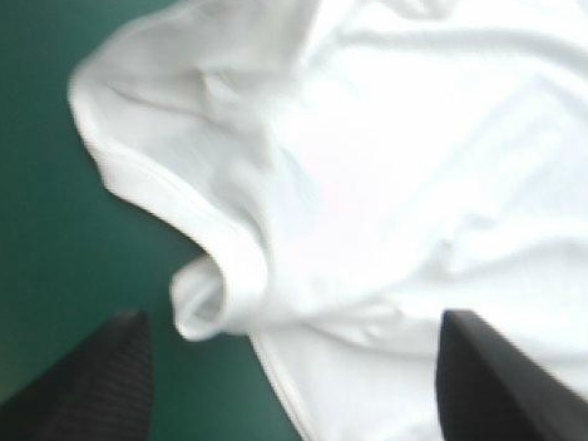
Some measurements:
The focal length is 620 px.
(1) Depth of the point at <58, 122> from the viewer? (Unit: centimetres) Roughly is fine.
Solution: About 33 centimetres.
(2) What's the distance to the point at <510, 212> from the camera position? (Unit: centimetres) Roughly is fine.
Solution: About 35 centimetres.
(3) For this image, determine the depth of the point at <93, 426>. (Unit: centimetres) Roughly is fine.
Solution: About 9 centimetres.
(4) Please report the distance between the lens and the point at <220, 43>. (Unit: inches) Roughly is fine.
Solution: About 14 inches.
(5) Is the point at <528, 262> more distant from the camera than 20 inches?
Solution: No.
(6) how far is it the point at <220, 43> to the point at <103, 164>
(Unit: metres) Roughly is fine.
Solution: About 0.09 metres.
